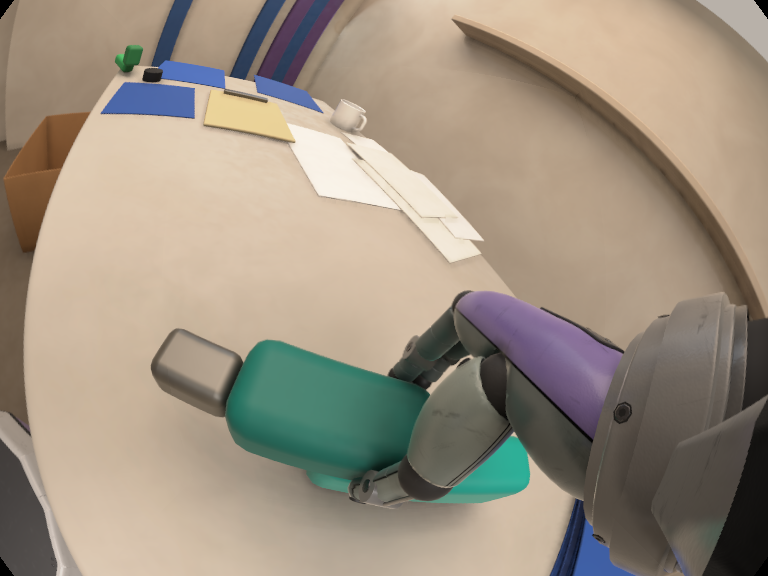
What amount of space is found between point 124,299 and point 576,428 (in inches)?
12.11

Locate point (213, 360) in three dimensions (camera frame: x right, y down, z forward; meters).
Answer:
(-0.088, 0.037, 0.124)

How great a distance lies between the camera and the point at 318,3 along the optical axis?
121.4cm

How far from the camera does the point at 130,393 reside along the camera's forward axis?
143mm

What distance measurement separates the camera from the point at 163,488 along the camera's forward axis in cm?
11.7

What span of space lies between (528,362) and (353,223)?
0.44 metres

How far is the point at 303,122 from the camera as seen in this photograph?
0.72 m

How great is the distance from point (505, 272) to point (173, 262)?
120.0 cm

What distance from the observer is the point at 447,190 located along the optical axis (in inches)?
50.74

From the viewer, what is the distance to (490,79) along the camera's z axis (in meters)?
1.02

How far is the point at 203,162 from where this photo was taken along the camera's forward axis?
36.0 centimetres

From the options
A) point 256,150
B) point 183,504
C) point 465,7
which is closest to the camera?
point 183,504

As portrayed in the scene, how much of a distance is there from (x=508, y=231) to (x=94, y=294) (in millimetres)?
1285

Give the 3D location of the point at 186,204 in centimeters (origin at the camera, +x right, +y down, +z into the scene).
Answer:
(-25.4, -10.7, 29.1)

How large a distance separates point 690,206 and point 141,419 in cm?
145.6

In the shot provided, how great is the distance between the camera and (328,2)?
1.24 metres

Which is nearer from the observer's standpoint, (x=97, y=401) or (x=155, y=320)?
(x=97, y=401)

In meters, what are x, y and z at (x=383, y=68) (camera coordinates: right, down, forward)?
(-0.003, -1.362, 1.385)

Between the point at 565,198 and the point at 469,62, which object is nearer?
the point at 565,198

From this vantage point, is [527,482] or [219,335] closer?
[527,482]

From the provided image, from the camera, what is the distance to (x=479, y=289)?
0.59 m

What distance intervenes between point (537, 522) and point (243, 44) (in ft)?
8.23

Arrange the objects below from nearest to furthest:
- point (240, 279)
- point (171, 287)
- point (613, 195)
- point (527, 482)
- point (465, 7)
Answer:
point (527, 482)
point (171, 287)
point (240, 279)
point (613, 195)
point (465, 7)
